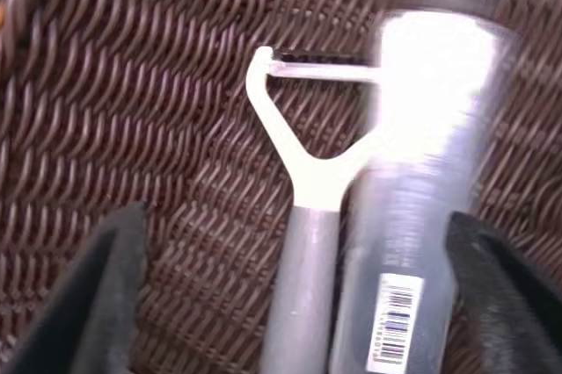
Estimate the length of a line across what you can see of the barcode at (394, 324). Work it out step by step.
Physical size ~ 3.3 cm
Edges: (387, 373), (402, 275)
Apparent size = sqrt((402 - 387)**2 + (373 - 275)**2) = 99 px
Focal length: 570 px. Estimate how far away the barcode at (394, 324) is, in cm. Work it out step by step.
Distance = focal length * physical size / apparent size = 570 * 3.3 / 99 = 19.0 cm
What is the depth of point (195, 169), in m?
0.241
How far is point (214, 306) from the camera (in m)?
0.243
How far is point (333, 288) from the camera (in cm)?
20.4
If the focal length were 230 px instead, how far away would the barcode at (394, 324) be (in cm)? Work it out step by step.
Distance = focal length * physical size / apparent size = 230 * 3.3 / 99 = 7.7 cm
